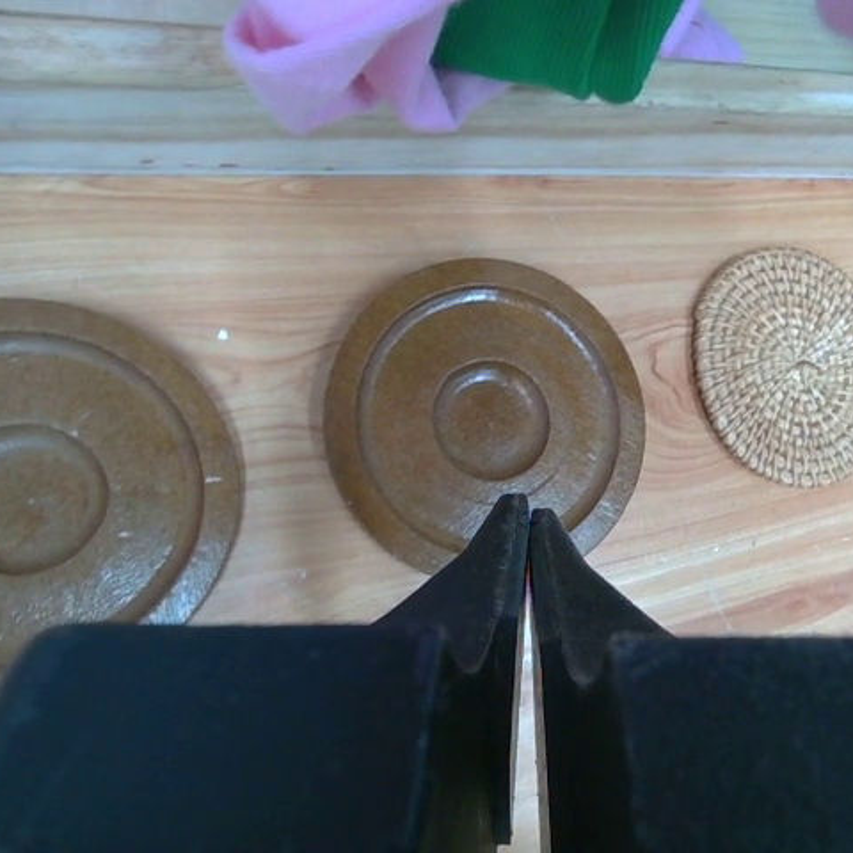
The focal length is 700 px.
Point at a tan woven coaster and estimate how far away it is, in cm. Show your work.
Location: (789, 347)
Edge pixels: (791, 249), (791, 484)
Size in pixels = 484 − 249 = 235 px
Real size ≈ 9.7 cm
Depth = focal length × real size ÷ size in pixels = 700 × 9.7 ÷ 235 = 28.9 cm
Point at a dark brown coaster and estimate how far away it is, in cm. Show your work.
Location: (480, 382)
Edge pixels: (326, 429), (638, 392)
Size in pixels = √((638 − 326)² + (429 − 392)²) = 314 px
Real size ≈ 10.7 cm
Depth = focal length × real size ÷ size in pixels = 700 × 10.7 ÷ 314 = 23.9 cm
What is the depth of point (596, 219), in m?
0.263
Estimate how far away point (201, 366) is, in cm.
21.0
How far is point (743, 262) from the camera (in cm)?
27.7
